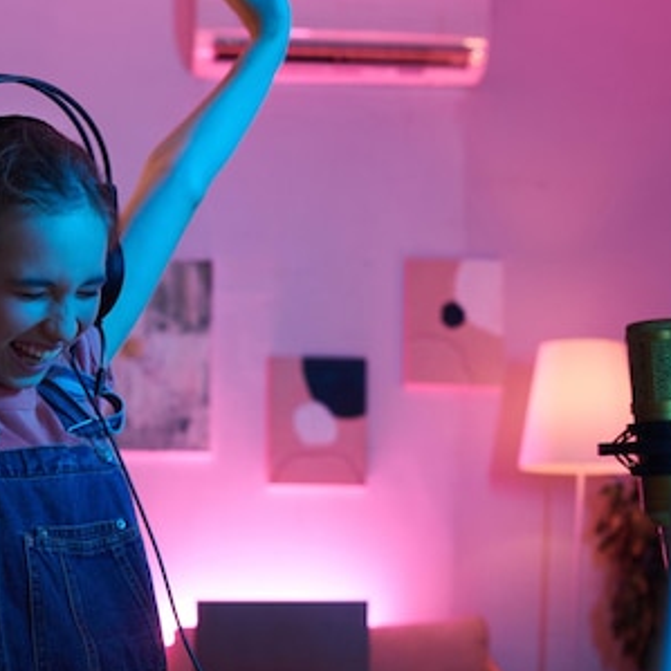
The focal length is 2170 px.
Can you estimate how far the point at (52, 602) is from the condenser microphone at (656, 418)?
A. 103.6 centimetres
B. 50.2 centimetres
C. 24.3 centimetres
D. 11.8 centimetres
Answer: B
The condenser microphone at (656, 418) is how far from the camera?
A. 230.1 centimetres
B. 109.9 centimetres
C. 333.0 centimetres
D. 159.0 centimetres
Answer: D
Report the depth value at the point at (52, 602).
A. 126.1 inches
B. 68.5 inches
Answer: B
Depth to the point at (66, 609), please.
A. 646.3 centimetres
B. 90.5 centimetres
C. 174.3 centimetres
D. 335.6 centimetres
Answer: C
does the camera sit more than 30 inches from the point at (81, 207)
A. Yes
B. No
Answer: A
